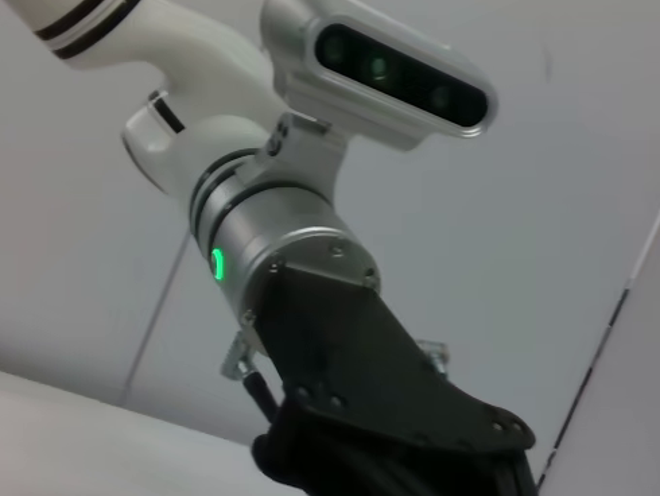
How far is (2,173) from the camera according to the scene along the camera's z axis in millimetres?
705

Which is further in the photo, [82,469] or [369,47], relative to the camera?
[82,469]

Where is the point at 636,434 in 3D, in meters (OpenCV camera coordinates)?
(0.280, 0.170, 0.731)

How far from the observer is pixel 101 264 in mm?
731

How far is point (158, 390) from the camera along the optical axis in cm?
75.9

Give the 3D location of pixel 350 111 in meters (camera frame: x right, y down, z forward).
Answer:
(0.008, -0.051, 0.306)

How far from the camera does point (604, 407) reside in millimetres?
786

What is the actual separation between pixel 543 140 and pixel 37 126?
45.4 centimetres

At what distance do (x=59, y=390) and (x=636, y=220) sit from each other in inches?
22.50

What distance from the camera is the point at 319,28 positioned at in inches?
10.86

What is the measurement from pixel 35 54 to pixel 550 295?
517 millimetres

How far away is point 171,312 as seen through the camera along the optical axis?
0.749 metres

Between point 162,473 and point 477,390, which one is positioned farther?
point 477,390

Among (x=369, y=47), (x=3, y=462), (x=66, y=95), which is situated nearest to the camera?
(x=369, y=47)

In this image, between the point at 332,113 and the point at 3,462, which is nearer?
the point at 332,113

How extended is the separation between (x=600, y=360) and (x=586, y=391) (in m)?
0.035

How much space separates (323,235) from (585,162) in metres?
0.551

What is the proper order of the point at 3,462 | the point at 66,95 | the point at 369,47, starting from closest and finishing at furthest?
the point at 369,47 < the point at 3,462 < the point at 66,95

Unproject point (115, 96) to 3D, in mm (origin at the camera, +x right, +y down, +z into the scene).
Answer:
(-181, -128, 708)

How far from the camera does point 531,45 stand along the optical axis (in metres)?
0.761

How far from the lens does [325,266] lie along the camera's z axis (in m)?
0.307

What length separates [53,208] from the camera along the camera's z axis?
28.21 inches

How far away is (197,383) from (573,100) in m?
0.445
